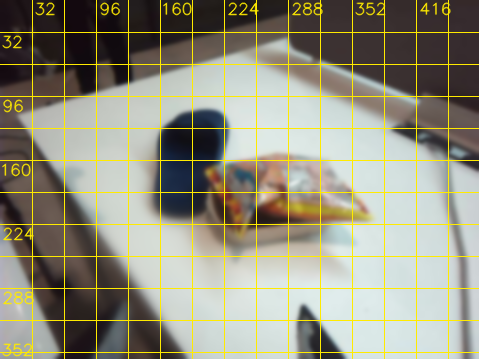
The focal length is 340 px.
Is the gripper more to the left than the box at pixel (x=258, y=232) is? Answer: yes
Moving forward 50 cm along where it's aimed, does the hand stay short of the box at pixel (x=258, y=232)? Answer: no
